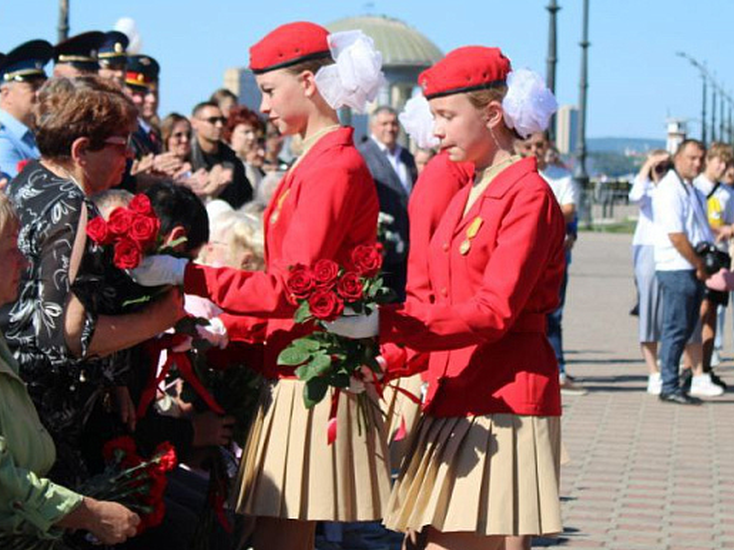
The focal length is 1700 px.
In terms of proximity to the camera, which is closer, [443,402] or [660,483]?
[443,402]

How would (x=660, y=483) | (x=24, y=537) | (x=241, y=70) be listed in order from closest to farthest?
(x=24, y=537) → (x=660, y=483) → (x=241, y=70)

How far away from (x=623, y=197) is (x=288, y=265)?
2584 inches

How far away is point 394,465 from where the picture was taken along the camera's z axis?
5.40 meters

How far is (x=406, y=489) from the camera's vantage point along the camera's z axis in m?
4.86

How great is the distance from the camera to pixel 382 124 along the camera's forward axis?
41.5 feet

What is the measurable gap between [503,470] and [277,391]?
2.43ft

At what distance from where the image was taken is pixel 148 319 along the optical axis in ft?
15.6

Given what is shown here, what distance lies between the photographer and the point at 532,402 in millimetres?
4790

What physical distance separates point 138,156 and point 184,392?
415 cm

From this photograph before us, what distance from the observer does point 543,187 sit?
4.81m

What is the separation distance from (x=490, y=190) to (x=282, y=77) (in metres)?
0.73

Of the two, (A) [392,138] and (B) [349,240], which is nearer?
(B) [349,240]

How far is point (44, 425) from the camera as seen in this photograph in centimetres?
496

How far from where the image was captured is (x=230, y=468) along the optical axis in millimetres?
5543

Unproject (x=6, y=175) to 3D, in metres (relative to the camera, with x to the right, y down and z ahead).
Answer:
(-1.89, -0.52, 8.90)

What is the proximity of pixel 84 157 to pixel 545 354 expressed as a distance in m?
1.50

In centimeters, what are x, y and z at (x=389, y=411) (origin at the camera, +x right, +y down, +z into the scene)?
(7, 44, 550)

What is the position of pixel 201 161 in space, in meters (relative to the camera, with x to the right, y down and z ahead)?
(-0.99, -0.68, 10.16)

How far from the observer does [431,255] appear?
5.11 m

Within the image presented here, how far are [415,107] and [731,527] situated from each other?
14.3ft

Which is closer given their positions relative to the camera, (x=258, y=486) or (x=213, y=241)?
(x=258, y=486)

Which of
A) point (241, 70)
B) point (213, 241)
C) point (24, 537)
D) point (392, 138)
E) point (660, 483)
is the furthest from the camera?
point (241, 70)
